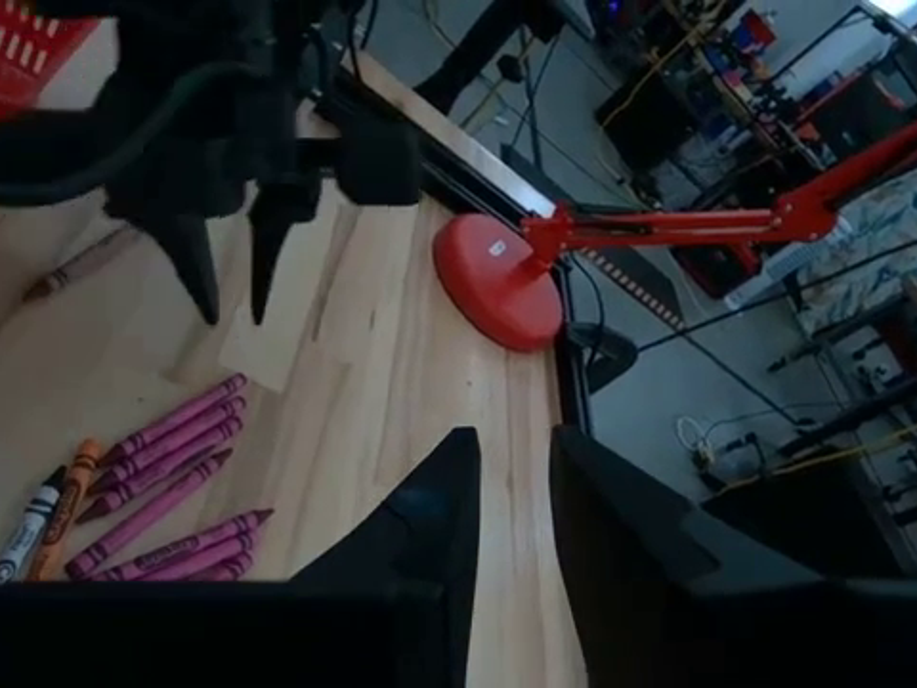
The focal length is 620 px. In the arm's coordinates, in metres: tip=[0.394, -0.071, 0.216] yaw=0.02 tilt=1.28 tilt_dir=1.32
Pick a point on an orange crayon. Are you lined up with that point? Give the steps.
Orange crayon: pixel (73, 484)
Going straight down, the gripper lands: below the picture
Error right in the picture ≈ -0.043 m
Error up in the picture ≈ 0.081 m
Picture right, in the arm's axes = (cos(yaw), sin(yaw)) = (cos(0.02), sin(0.02)) = (1.000, 0.020)
Picture up, in the arm's axes = (-sin(yaw), cos(yaw)) = (-0.020, 1.000)
Move = error right × picture right + error up × picture up = -0.043 × (1.000, 0.020) + 0.081 × (-0.020, 1.000) = (-0.045, 0.080) m
Goal = tip + move = (0.394, -0.071) + (-0.045, 0.080) = (0.349, 0.009) m
Length of the move = √((-0.045)² + 0.080²) = 0.092 m
Lined up (within 0.02 m)? 0.092 ≥ 0.02, so no
